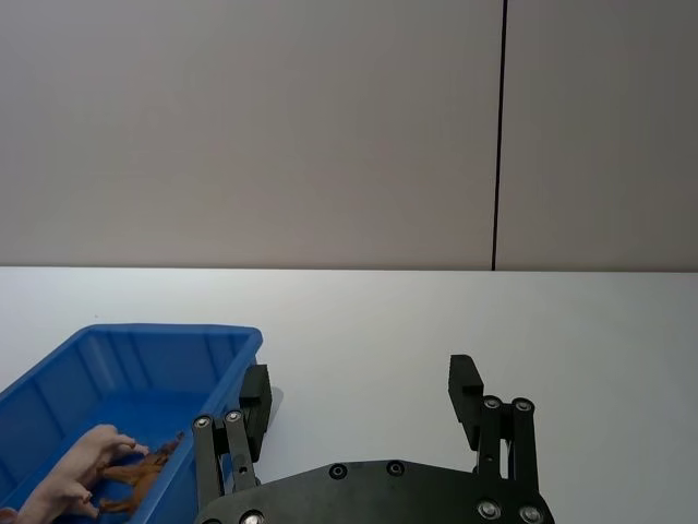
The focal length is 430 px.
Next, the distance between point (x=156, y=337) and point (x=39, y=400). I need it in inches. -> 3.8 inches.
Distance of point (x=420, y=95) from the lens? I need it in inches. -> 19.4 inches.
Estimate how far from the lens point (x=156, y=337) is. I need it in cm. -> 37.9 centimeters.
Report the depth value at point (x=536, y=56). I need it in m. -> 0.450 meters.
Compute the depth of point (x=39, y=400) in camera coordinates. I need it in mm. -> 340 millimeters.
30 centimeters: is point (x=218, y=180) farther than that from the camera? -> Yes.
